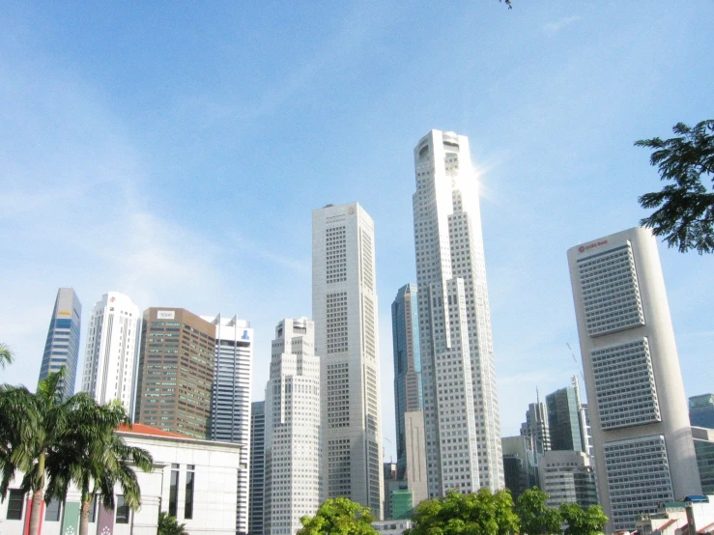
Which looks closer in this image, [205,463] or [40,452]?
[40,452]

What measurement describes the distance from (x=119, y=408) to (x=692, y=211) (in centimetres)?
2886

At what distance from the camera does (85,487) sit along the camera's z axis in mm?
36281

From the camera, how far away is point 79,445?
36.2 meters

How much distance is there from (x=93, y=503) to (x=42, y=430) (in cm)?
2353

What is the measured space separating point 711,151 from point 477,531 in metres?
54.8

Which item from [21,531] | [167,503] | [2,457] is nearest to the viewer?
[2,457]

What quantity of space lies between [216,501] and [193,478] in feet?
10.5

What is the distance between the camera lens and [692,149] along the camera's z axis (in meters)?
19.0

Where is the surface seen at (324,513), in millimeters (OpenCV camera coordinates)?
(-3085, 23094, 69500)

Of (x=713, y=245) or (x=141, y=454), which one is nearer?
(x=713, y=245)

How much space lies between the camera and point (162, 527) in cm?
5888

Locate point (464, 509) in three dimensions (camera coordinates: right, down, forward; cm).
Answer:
(1009, 2277, 6962)

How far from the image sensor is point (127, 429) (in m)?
66.2

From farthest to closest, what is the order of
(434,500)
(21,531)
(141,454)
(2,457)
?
(434,500), (21,531), (141,454), (2,457)

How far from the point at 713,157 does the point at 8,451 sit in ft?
103

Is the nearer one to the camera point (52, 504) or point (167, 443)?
point (52, 504)

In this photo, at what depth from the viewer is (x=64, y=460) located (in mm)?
36250

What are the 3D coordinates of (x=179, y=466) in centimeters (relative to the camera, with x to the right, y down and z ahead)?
(-1571, 1763, 6538)

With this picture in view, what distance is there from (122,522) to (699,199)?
165ft

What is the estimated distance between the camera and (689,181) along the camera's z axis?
19.4 m

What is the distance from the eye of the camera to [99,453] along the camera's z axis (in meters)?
35.8

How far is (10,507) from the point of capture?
176 ft
